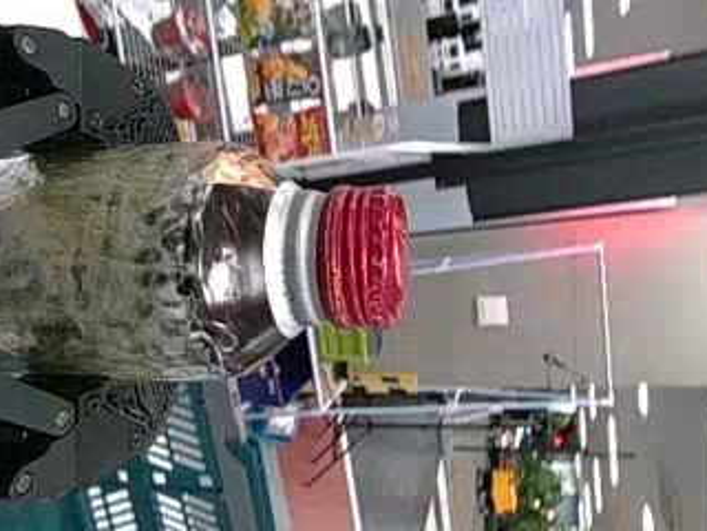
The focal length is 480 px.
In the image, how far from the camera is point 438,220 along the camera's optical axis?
6.758 ft

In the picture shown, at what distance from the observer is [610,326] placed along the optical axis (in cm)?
190.7

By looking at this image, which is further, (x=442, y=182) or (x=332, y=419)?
(x=332, y=419)

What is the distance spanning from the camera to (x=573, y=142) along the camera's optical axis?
113.6 cm

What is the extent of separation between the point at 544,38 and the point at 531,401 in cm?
129.8

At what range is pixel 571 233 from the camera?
6.198ft

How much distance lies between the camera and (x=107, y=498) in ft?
1.651

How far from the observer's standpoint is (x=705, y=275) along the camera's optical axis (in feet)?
5.783

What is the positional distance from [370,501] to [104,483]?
393.2cm

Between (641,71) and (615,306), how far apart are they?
1.013 m

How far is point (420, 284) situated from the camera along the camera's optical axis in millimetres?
2125

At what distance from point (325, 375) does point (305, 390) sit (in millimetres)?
412

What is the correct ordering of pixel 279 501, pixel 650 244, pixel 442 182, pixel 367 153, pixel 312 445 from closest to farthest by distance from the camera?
pixel 367 153 < pixel 442 182 < pixel 650 244 < pixel 279 501 < pixel 312 445

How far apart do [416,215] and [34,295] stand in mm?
2005

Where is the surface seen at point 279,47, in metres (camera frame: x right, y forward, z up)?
(-0.200, 1.290, 0.590)

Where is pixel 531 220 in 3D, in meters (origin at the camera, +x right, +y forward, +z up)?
(0.721, 1.933, 0.184)

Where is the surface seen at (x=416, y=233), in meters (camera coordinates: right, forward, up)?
(0.277, 2.102, 0.141)

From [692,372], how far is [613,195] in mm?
1078

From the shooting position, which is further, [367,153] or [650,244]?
[650,244]

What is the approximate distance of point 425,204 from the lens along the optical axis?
2059 millimetres

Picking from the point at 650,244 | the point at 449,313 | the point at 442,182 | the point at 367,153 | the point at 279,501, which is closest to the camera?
the point at 367,153

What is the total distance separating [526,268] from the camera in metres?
1.971
